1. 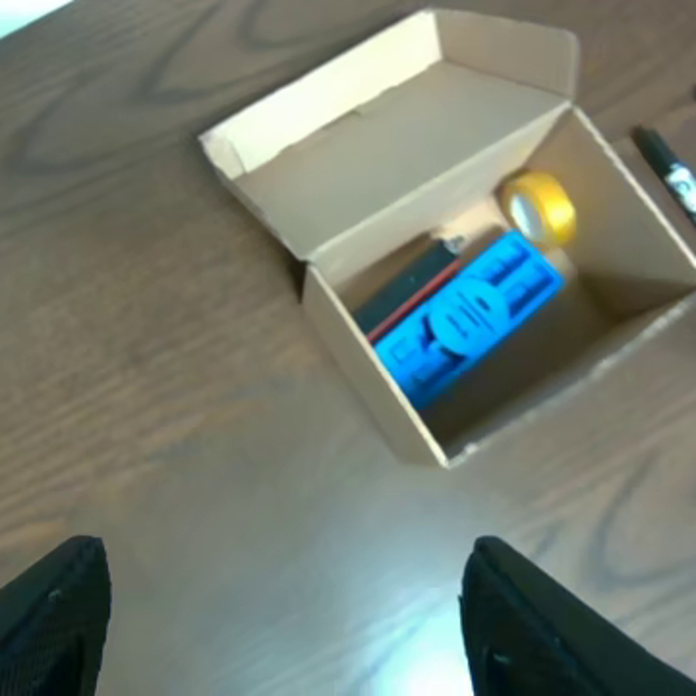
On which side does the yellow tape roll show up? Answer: Right.
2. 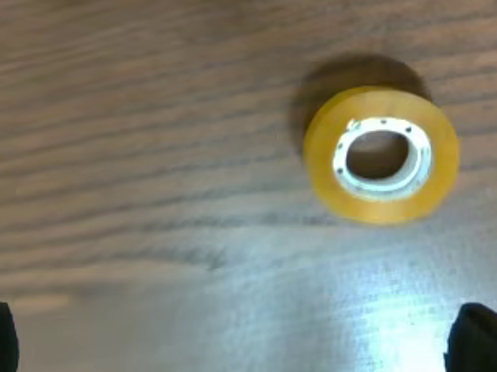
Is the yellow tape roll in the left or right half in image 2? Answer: Right.
